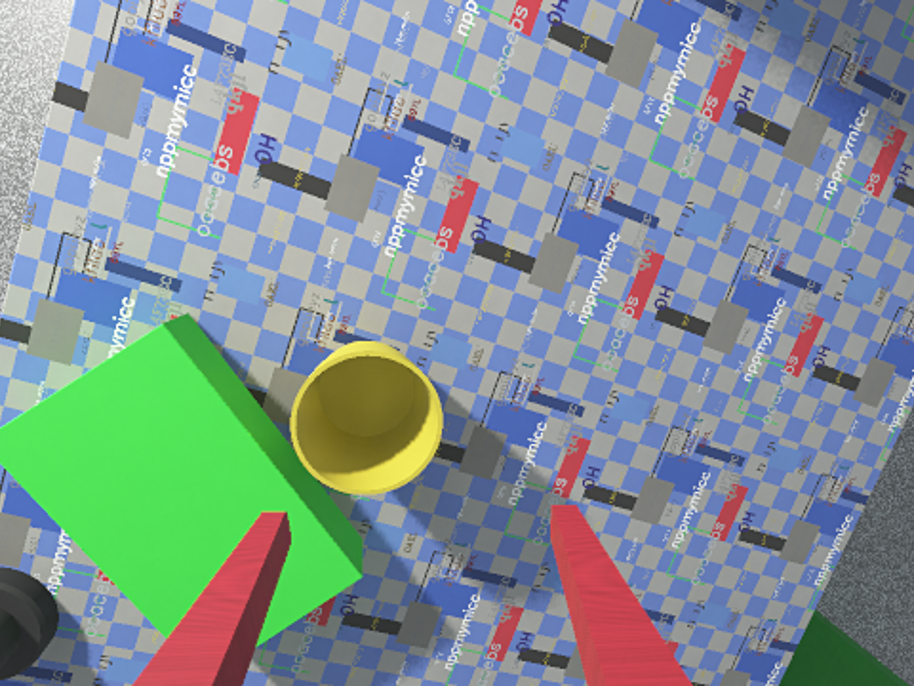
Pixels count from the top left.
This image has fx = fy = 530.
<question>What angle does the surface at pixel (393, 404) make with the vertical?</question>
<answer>90°.</answer>
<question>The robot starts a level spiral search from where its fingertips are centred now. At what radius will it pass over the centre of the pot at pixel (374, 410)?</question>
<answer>4 cm.</answer>
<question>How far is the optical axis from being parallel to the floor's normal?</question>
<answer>15°.</answer>
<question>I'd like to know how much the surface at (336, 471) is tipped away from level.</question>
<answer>84°.</answer>
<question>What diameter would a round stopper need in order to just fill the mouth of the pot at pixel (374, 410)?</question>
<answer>9 cm.</answer>
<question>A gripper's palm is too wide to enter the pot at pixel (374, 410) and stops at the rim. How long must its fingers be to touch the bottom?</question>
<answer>8 cm.</answer>
